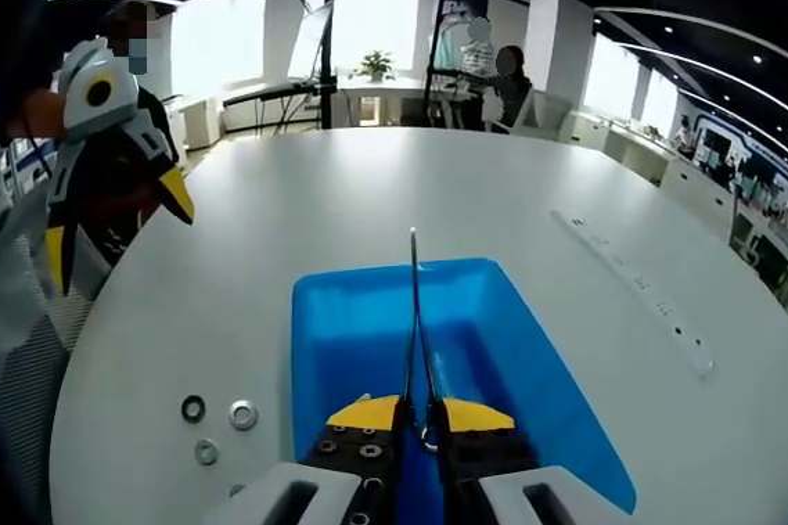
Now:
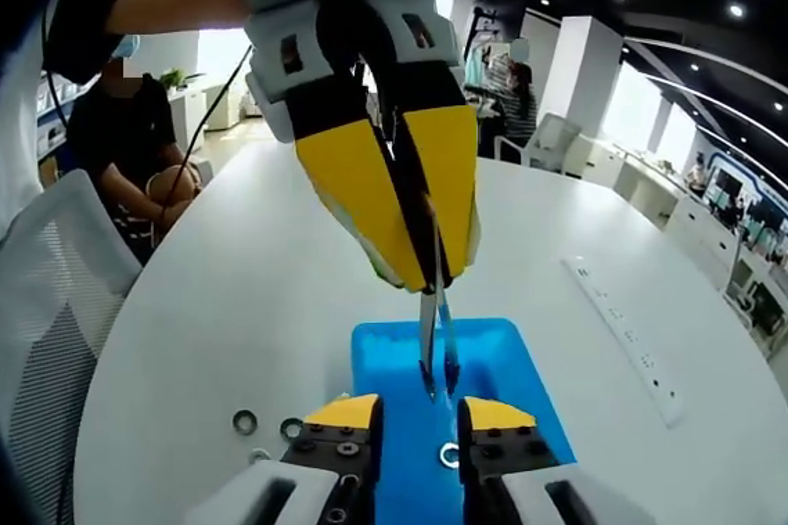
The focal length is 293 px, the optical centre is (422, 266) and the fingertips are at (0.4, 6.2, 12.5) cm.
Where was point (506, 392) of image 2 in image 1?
[498, 347]
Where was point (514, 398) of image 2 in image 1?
[509, 352]
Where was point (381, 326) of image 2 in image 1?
[331, 276]
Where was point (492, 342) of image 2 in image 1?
[474, 289]
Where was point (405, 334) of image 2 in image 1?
[363, 286]
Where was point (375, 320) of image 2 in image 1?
[324, 271]
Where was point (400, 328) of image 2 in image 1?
[357, 279]
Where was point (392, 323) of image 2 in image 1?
[345, 272]
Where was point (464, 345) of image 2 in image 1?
[439, 293]
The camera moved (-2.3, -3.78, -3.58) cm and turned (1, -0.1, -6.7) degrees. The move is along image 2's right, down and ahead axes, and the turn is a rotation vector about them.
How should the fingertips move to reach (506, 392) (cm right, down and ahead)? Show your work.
In image 1: (498, 347)
Lens distortion: too large to triangulate
Depth by eye ≈ 20.6 cm
Right of the camera ≈ 6.5 cm
Down from the camera ≈ 9.8 cm
Offset = (right, down, depth) − fingertips = (6.5, 9.8, 20.6) − (0.4, 6.2, 12.5) = (6.1, 3.6, 8.1) cm
Between the fingers? no
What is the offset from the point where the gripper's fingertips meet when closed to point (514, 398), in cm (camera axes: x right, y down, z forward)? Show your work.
In image 1: (509, 352)
Lens distortion: too large to triangulate
Depth by eye ≈ 19.5 cm
Right of the camera ≈ 6.8 cm
Down from the camera ≈ 9.8 cm
Offset = (right, down, depth) − fingertips = (6.8, 9.8, 19.5) − (0.4, 6.2, 12.5) = (6.4, 3.6, 7.0) cm
Between the fingers? no
